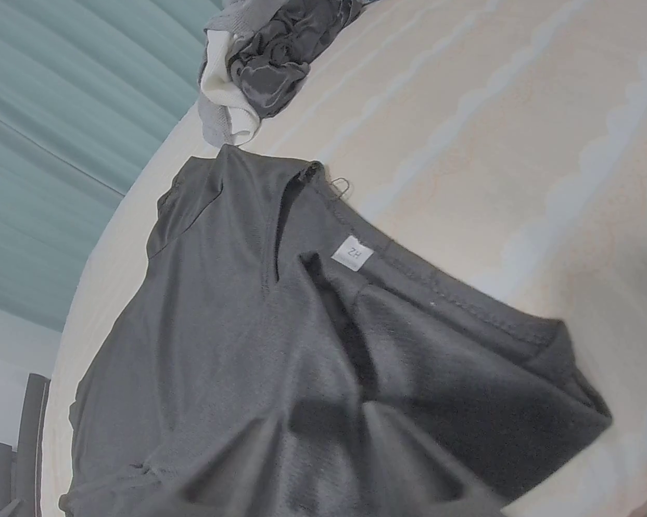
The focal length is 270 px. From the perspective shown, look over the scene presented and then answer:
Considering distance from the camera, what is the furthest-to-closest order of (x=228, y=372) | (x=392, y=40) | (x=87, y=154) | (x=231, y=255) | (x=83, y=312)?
(x=87, y=154) → (x=83, y=312) → (x=392, y=40) → (x=231, y=255) → (x=228, y=372)

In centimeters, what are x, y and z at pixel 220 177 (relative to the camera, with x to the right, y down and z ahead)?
(-11.2, -9.0, 27.8)

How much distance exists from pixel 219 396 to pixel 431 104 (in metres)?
0.229

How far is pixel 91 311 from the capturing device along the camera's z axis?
1.808 ft

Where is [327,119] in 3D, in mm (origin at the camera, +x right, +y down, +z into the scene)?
(4, -122, 224)

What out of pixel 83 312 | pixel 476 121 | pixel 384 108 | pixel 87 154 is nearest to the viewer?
pixel 476 121

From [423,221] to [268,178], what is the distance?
133 millimetres

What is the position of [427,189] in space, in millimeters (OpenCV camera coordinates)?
(53, -35, 131)

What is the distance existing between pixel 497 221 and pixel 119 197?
1.919 metres

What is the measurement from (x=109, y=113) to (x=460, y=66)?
5.642ft

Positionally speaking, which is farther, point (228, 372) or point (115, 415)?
point (115, 415)

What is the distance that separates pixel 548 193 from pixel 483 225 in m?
0.032

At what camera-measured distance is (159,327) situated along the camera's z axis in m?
0.225

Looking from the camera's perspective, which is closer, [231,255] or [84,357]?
[231,255]

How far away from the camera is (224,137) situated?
1.050 ft

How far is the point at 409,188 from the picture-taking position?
138 millimetres

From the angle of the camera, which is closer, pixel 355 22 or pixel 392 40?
pixel 392 40

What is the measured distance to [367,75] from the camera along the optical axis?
22.2 cm

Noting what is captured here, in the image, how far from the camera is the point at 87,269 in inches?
40.51

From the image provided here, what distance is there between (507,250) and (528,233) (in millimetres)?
11

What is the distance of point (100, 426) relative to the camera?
24.4cm

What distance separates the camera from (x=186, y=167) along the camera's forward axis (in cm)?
35.9

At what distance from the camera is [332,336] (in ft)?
0.391
